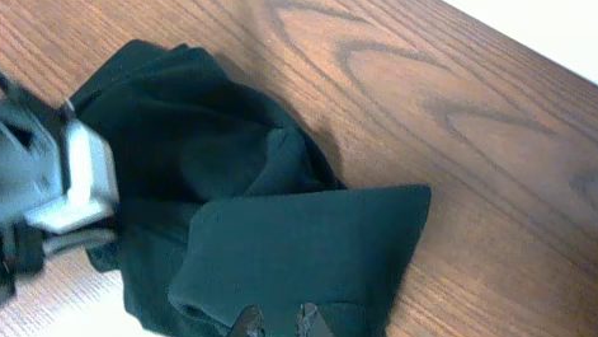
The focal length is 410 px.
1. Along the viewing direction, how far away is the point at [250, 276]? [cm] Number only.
30.0
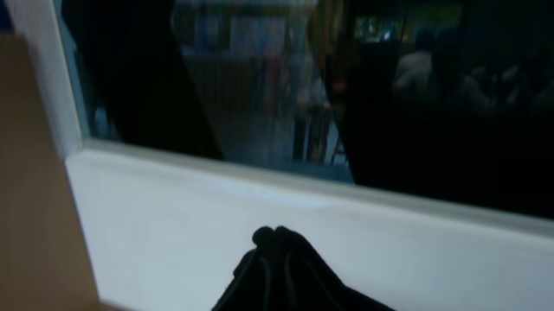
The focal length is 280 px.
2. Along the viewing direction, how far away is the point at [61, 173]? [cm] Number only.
50.6
